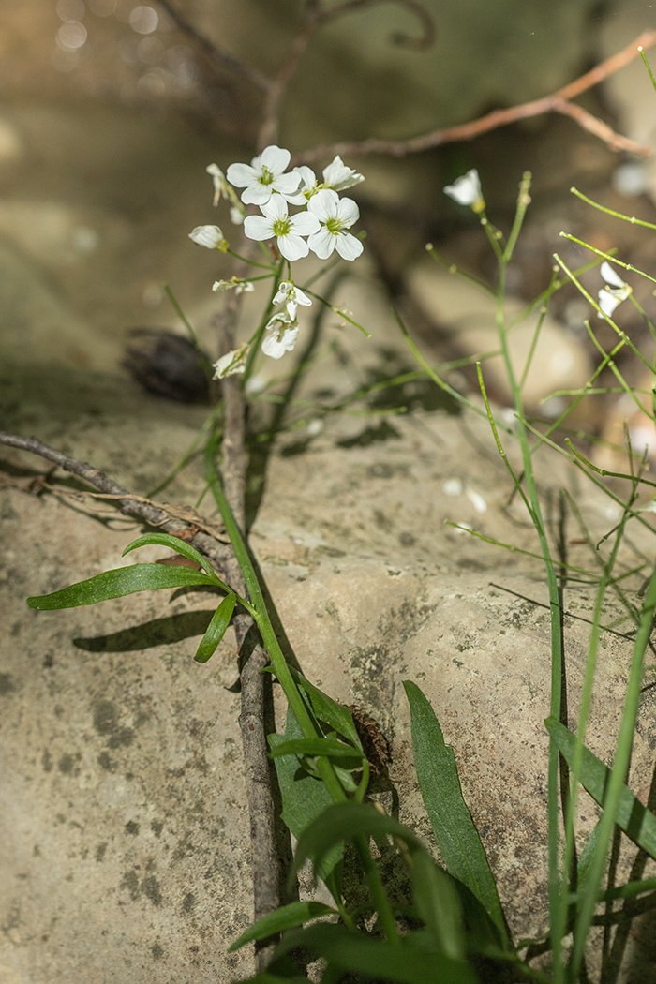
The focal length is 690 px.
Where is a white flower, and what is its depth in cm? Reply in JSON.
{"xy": [282, 228], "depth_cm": 13.4}
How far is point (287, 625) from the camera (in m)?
0.16
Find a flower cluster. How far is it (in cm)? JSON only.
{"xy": [282, 229], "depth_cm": 13.4}
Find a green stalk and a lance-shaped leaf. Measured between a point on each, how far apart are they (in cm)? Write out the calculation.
Green stalk: at (555, 637), depth ≈ 13.8 cm
Lance-shaped leaf: at (451, 808), depth ≈ 12.9 cm
Gap in the image plane ≈ 3.7 cm
Depth gap = 13.8 - 12.9 = 0.9 cm
Total distance = sqrt(gap in the image plane^2 + depth gap^2) = sqrt(3.7^2 + 0.9^2) = 3.8 cm
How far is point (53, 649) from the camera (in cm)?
15.6
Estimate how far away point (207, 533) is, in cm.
16.2
